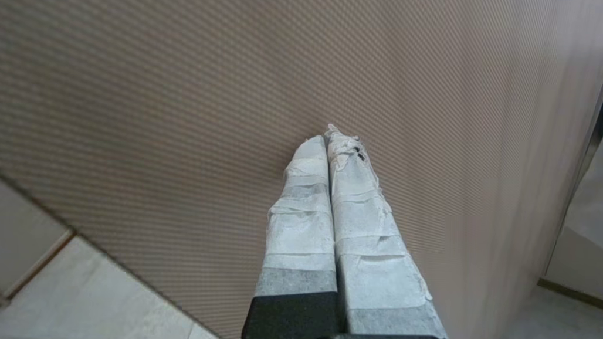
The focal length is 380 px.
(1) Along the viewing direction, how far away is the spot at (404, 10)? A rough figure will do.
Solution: 16 cm.
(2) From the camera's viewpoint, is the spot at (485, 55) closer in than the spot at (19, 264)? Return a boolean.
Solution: True
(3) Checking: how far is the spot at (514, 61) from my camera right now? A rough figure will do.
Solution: 25 cm.
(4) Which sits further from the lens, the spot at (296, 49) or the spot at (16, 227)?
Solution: The spot at (16, 227).
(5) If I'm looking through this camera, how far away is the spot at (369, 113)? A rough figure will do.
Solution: 18 cm.
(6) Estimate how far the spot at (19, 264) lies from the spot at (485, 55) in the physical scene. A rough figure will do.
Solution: 148 cm.
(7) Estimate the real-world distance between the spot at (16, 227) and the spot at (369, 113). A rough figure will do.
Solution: 137 cm.
